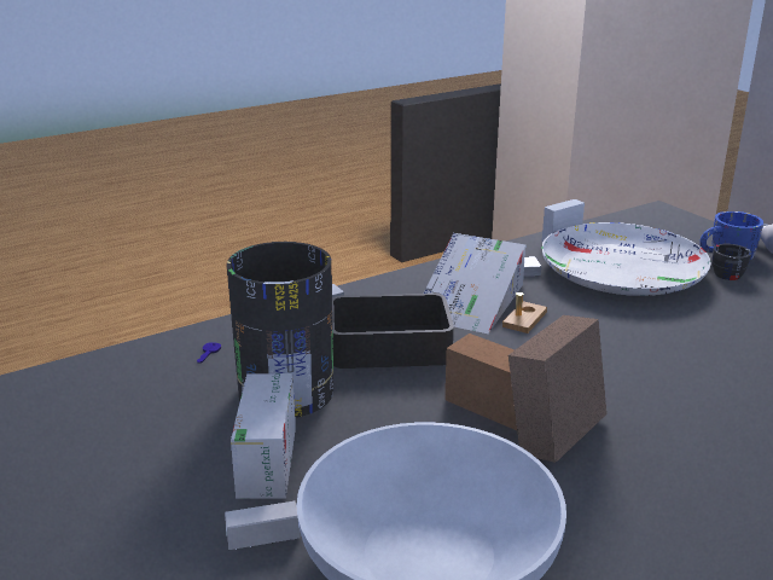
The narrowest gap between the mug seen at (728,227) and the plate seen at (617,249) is 10 millimeters.
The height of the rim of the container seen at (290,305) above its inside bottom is 164 millimeters.
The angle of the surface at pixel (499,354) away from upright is 90 degrees.
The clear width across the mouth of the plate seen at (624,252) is 242 millimeters.
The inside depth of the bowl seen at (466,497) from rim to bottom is 60 millimeters.
